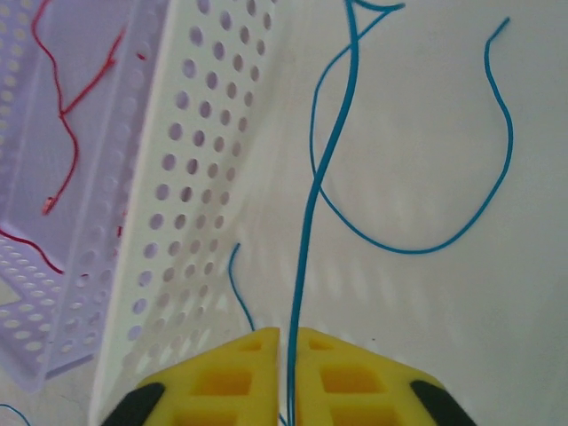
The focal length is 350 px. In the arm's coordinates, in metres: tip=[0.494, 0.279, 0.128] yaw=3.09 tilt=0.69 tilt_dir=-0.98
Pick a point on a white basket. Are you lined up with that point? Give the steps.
White basket: pixel (194, 177)
Where the gripper would land if lowered straight down: (372, 291)
Offset right in the image ≈ -0.081 m
Offset up in the image ≈ 0.062 m
Image right, in the arm's axes = (cos(yaw), sin(yaw)) = (cos(3.09), sin(3.09)) = (-0.999, 0.052)
Image up, in the arm's axes = (-sin(yaw), cos(yaw)) = (-0.052, -0.999)
Move = offset right × image right + offset up × image up = -0.081 × (-0.999, 0.052) + 0.062 × (-0.052, -0.999) = (0.078, -0.066) m
New position = tip + move = (0.494, 0.279) + (0.078, -0.066) = (0.572, 0.213) m
Length of the move = √(0.078² + (-0.066)²) = 0.102 m
Lined up (within 0.02 m)? 0.102 ≥ 0.02, so no
